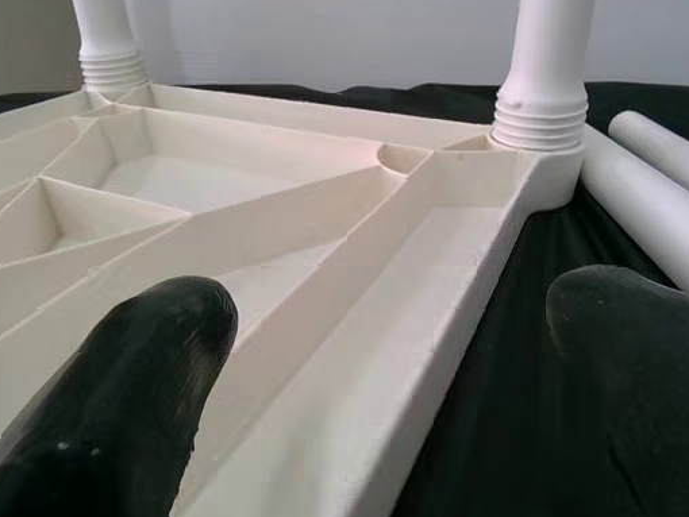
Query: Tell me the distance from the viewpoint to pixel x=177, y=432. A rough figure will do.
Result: 7 cm
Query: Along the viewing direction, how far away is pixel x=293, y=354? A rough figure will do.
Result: 18 cm
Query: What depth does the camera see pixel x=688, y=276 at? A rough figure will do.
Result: 21 cm
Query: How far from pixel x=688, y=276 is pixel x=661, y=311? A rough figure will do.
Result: 16 cm
